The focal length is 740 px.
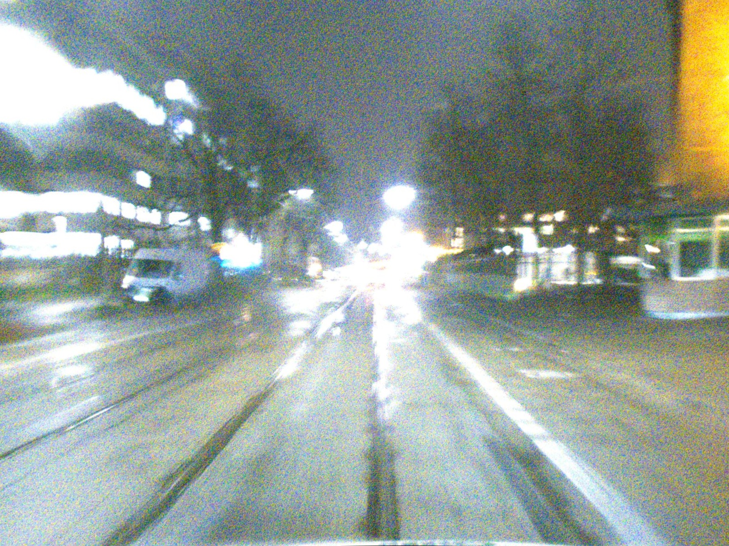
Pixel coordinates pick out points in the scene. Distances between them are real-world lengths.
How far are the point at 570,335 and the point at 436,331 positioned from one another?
11.2 ft

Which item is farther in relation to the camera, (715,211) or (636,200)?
(636,200)

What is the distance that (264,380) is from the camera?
412 inches

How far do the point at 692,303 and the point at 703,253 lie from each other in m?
3.77

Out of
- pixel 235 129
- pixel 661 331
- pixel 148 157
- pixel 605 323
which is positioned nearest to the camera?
pixel 661 331

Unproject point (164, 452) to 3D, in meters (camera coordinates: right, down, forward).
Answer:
(-1.73, 1.48, 6.46)

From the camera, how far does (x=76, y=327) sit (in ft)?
69.8

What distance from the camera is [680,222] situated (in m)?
20.5

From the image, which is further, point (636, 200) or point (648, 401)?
point (636, 200)

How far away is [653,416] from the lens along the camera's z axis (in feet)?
26.0

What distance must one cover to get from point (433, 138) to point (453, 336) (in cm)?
3809

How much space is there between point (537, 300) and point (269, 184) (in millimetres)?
25671

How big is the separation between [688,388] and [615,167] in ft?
157

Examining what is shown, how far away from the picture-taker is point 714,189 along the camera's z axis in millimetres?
23623

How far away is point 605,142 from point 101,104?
39349 mm

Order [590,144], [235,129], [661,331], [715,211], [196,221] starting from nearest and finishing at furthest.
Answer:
1. [661,331]
2. [715,211]
3. [196,221]
4. [235,129]
5. [590,144]

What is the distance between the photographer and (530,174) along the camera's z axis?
213 ft

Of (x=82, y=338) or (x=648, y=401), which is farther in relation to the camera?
(x=82, y=338)

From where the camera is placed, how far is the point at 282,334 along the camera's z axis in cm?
1850

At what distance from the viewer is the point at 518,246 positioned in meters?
39.0

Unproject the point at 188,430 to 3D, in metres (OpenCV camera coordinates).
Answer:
(-1.71, 1.46, 7.26)

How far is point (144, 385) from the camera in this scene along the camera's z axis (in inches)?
397

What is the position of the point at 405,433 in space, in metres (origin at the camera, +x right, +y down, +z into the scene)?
(0.40, 1.51, 7.22)
